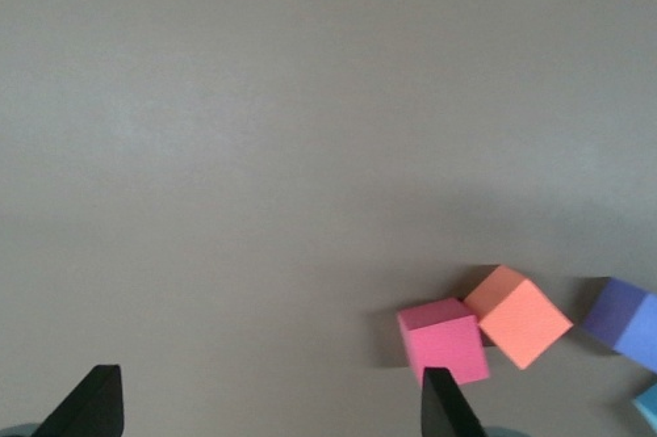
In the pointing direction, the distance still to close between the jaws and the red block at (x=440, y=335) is 283 mm.
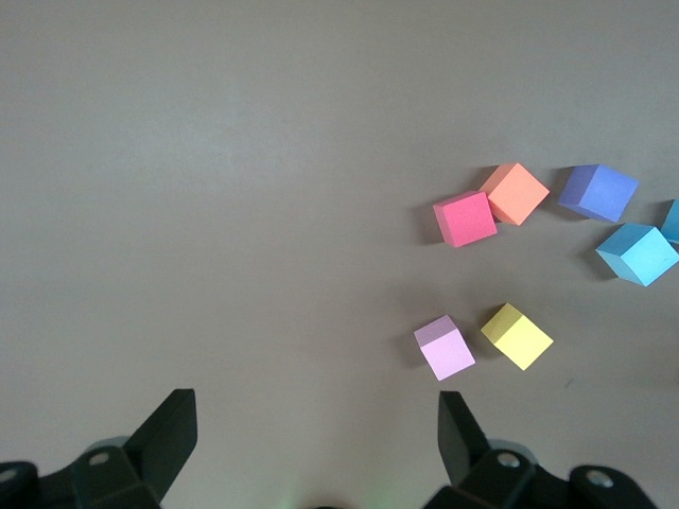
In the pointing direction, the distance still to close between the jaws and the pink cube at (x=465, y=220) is 399 mm.
